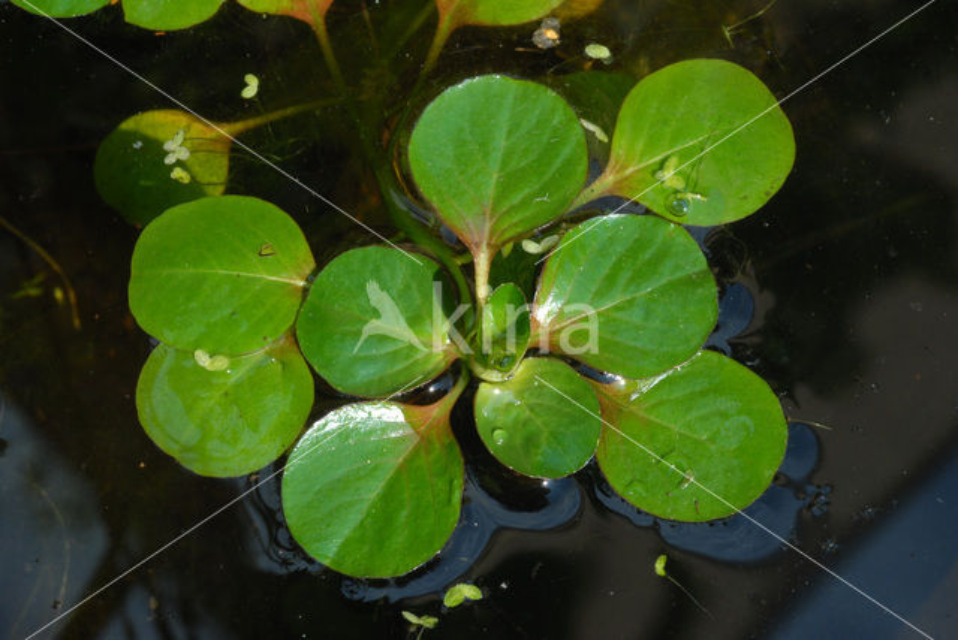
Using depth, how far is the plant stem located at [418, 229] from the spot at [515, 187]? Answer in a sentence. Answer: My estimate is 1.8 centimeters.
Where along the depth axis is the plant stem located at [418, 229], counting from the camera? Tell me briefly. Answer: 15.3 centimeters or so.
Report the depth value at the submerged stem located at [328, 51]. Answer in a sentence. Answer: It's about 15.9 centimeters away.
